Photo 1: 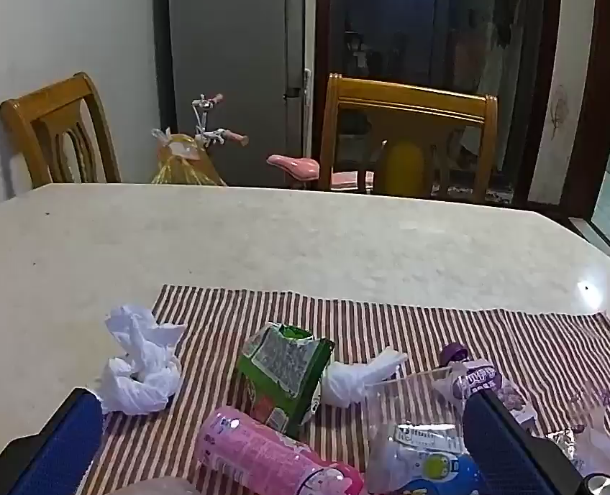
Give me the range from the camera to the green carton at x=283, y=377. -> 35.4 cm
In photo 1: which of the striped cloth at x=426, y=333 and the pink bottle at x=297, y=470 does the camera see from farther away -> the striped cloth
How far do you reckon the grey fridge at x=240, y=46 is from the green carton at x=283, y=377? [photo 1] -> 169.9 cm
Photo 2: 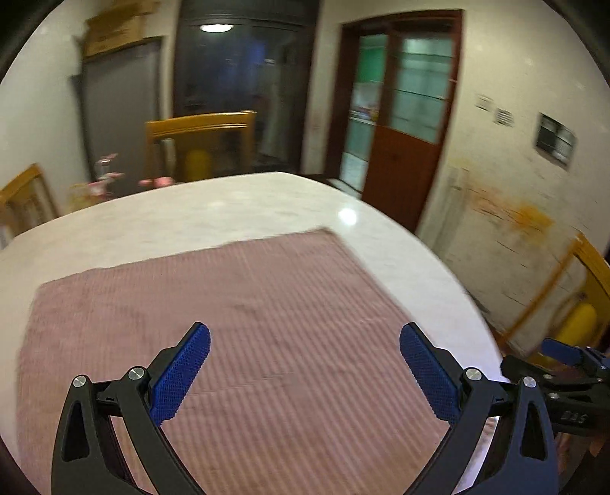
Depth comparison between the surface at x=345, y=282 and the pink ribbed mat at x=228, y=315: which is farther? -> the surface at x=345, y=282
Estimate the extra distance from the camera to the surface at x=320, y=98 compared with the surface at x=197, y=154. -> 153.8 cm
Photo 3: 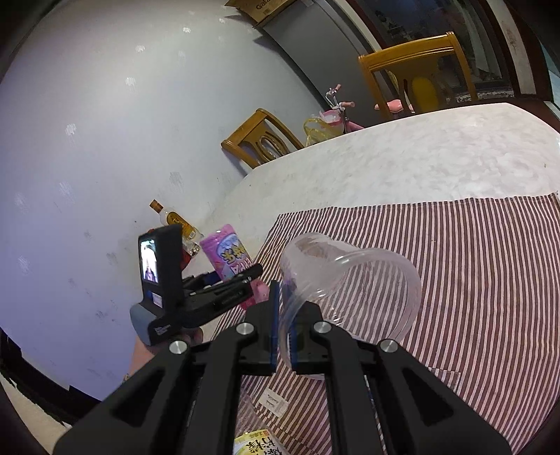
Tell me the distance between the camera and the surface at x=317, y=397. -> 20.5 cm
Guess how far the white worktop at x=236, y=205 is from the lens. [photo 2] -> 49.5 cm
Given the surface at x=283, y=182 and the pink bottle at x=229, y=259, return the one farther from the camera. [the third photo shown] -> the surface at x=283, y=182
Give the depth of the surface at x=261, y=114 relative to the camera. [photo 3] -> 115.4 cm
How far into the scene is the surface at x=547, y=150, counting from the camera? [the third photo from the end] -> 261.6 cm
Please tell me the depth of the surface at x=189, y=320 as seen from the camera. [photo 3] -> 17.5 cm
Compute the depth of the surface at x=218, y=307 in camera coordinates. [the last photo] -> 19.7 cm
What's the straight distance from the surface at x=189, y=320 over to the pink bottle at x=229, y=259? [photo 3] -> 11.4 cm
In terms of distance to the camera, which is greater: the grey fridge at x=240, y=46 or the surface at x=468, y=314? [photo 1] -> the grey fridge at x=240, y=46
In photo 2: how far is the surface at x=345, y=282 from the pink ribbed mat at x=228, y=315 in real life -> 17.0 cm
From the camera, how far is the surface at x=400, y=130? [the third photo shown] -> 44.8 cm
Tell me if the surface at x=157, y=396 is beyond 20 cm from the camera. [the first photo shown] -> yes
